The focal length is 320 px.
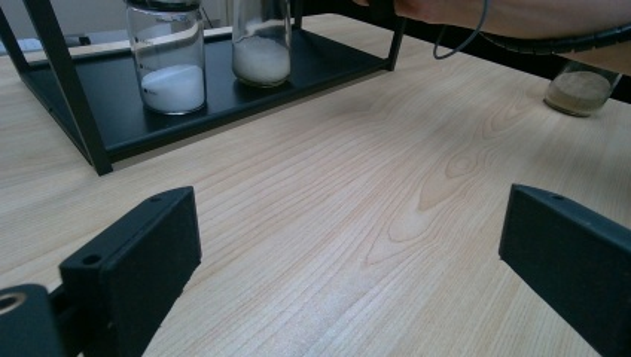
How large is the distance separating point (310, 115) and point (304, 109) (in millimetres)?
12

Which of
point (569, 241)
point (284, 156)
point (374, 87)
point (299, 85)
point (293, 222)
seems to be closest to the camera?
point (569, 241)

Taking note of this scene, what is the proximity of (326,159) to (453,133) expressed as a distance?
0.154 metres

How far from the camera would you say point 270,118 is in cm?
33.3

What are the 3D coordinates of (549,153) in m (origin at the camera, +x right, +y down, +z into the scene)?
(0.240, -0.026, 0.329)

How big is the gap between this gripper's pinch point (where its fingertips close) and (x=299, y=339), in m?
0.082

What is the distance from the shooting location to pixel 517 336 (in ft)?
0.558

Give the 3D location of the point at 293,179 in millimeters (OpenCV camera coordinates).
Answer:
(-17, 0, 257)

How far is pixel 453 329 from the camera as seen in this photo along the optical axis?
0.169m

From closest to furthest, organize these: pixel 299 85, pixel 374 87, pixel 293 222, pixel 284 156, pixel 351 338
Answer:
pixel 351 338 < pixel 293 222 < pixel 284 156 < pixel 299 85 < pixel 374 87

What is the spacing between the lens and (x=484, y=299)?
0.187 meters

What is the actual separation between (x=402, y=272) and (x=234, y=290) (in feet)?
0.324

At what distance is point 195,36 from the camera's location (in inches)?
10.18

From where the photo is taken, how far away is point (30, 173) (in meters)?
0.221

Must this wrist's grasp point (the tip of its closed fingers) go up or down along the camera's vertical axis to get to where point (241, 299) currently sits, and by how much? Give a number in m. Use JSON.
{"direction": "down", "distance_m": 0.055}

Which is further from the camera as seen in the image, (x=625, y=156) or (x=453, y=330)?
(x=625, y=156)

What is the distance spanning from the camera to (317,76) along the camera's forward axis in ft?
1.268

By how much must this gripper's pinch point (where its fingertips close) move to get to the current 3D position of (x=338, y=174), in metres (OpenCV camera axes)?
(0.010, -0.011, 0.157)

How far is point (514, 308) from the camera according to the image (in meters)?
0.184

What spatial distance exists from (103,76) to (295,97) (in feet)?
0.654

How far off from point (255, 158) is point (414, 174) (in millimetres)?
138

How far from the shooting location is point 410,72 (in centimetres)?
49.3

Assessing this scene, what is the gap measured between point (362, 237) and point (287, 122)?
0.164 meters

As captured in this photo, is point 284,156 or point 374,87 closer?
point 284,156

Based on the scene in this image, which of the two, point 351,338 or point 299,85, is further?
point 299,85

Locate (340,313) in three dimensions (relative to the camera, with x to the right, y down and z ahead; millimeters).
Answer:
(13, 70, 168)

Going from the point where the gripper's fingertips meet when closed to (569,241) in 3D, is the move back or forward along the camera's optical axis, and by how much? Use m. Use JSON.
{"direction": "back", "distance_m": 0.040}
